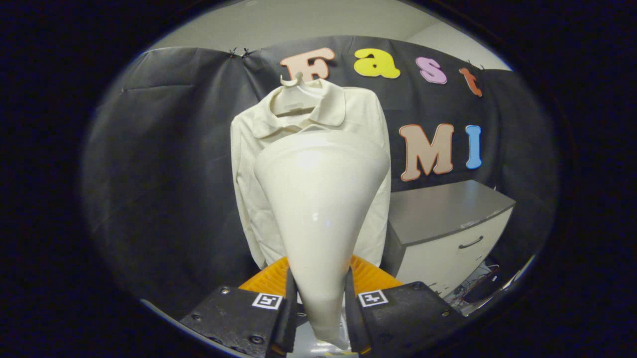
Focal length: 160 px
Operator: Checking: how far is pixel 372,297 from my camera right now? Give it in millimeters.
Robot: about 58 mm
Operator: How long would a straight line from pixel 387,277 to the shirt seen at 249,164 be? Give it in millimeters.
Robot: about 319 mm
Operator: Camera distance of the shirt seen at 249,164? Give it in millimeters.
Robot: about 306 mm
Operator: pixel 387,277 or pixel 276,93 nearer to camera
Robot: pixel 387,277
Operator: Please determine whether pixel 390,107 is closer to the camera than pixel 368,102.
Robot: no
